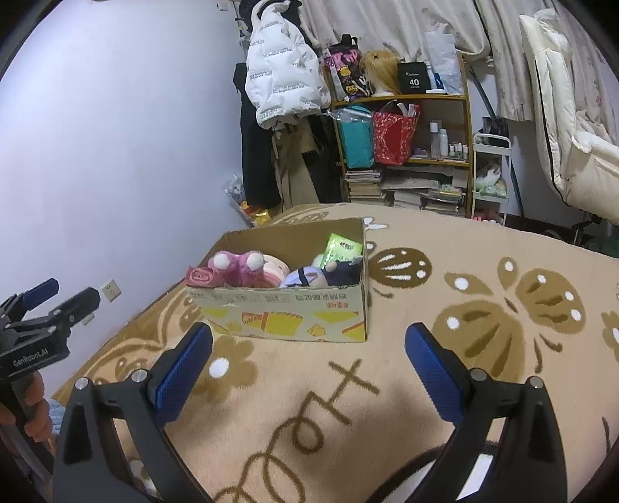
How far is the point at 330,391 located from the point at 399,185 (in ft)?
3.734

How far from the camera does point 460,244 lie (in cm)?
42.4

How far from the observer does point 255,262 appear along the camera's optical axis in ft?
0.932

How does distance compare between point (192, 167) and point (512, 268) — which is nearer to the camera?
point (512, 268)

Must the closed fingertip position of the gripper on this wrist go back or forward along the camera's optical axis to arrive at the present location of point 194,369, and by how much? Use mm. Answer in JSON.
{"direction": "back", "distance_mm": 47}

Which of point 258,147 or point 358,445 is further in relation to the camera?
point 258,147

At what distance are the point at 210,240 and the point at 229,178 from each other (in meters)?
0.390

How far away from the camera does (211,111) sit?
1.107 m

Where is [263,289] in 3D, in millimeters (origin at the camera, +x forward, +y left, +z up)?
(267, 52, -37)

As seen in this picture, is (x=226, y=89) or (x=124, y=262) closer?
(x=124, y=262)

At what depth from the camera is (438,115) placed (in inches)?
38.05

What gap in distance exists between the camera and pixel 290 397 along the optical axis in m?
0.258

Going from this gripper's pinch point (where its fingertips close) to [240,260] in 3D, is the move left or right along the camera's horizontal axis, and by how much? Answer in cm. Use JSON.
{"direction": "left", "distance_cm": 8.5}

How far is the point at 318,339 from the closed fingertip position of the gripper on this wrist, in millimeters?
204

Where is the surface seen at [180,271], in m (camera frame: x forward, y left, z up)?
(1.222, 0.737, -0.082)

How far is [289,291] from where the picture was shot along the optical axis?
0.261m

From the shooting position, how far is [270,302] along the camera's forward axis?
28.0 cm

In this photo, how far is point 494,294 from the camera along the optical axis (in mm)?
298

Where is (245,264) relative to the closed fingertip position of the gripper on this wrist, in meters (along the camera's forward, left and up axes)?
(0.155, 0.078, 0.027)

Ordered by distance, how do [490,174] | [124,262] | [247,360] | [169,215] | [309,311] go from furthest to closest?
[169,215], [124,262], [490,174], [247,360], [309,311]

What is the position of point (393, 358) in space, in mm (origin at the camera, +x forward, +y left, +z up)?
(272, -107, -129)

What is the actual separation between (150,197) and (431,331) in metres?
1.266

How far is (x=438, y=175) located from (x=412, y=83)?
0.497 metres

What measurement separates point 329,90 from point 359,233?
3.307 ft

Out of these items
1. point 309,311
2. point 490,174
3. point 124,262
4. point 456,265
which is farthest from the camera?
point 124,262

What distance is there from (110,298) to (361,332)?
1.234 m

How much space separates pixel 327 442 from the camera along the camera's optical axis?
0.201 metres
